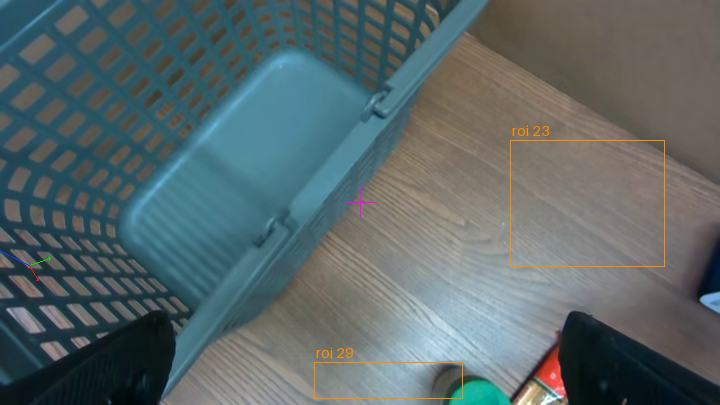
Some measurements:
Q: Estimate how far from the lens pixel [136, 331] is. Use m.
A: Around 0.077 m
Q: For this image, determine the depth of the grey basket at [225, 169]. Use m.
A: Around 0.504 m
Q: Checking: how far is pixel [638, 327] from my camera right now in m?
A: Around 0.446 m
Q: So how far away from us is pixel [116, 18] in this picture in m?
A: Around 0.315 m
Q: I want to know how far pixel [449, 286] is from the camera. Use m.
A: Around 0.466 m
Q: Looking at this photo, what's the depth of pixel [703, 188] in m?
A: Around 0.492 m
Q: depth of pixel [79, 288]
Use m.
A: Around 0.311 m
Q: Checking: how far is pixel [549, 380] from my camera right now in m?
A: Around 0.414 m
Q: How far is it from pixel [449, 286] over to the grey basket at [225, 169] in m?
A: Around 0.339 m
